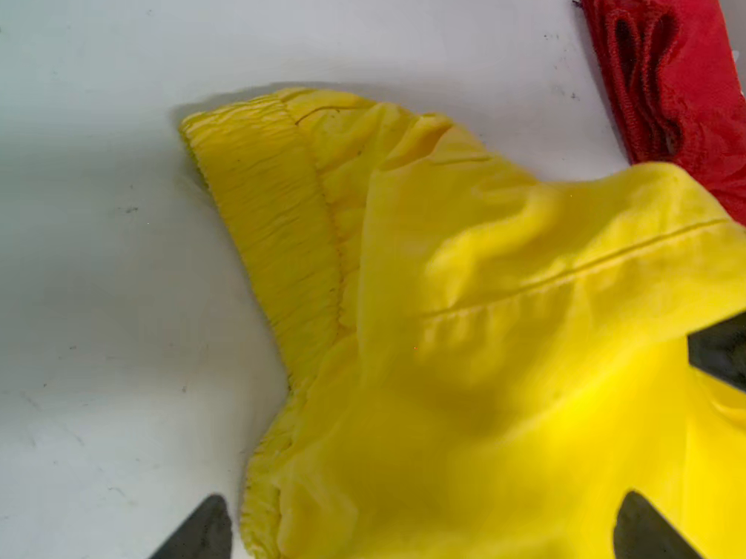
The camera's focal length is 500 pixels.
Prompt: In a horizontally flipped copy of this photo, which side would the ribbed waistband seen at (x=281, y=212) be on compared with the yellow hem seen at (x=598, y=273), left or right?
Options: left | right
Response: right

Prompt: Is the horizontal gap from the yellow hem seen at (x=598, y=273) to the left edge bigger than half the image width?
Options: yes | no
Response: yes

